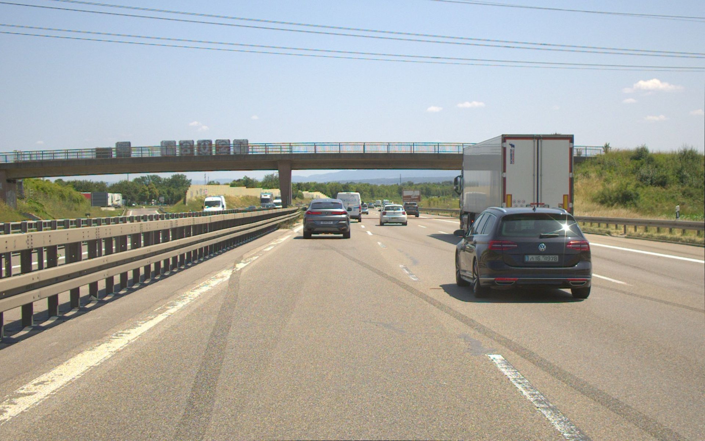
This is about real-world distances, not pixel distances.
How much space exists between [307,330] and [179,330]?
147 cm

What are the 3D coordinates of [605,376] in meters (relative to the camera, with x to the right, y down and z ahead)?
(2.19, 1.37, 10.79)

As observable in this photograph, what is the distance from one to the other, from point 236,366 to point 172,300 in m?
7.23

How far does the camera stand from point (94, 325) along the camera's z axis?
597 inches

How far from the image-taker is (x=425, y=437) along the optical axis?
805 cm

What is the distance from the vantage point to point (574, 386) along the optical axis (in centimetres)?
1034

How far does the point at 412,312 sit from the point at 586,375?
20.5 feet

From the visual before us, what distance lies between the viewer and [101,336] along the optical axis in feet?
45.0

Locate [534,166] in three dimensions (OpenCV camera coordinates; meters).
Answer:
(6.46, -1.74, 44.21)

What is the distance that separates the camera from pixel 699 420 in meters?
8.85

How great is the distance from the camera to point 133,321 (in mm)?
15578

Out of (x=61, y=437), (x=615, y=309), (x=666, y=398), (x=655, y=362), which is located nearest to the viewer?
(x=61, y=437)

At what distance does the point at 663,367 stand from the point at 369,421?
12.9 ft

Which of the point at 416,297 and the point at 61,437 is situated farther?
the point at 416,297

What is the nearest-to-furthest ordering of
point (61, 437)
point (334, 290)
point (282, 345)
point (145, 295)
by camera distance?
point (61, 437), point (282, 345), point (145, 295), point (334, 290)

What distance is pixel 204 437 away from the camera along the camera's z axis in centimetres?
801

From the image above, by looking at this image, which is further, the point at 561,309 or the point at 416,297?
the point at 416,297

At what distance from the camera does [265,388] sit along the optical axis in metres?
10.2

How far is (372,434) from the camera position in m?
8.17

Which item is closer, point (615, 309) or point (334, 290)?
point (615, 309)

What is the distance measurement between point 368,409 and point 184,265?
1937cm

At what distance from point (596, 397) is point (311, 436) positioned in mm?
2618

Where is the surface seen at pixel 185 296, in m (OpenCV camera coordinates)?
(-2.54, 1.24, 19.49)
